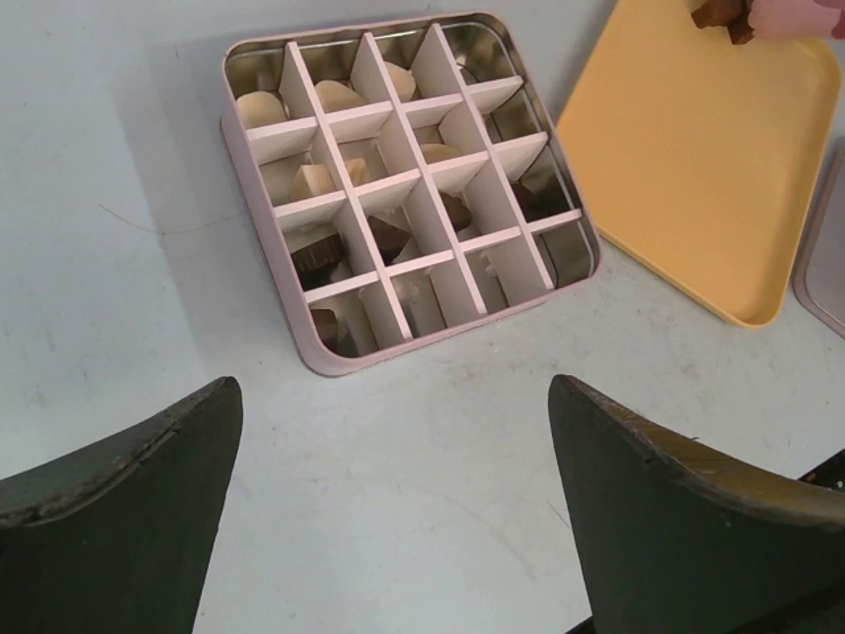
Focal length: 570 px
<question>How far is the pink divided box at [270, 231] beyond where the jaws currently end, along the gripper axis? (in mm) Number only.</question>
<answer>146</answer>
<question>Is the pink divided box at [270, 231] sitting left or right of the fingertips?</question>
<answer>left</answer>
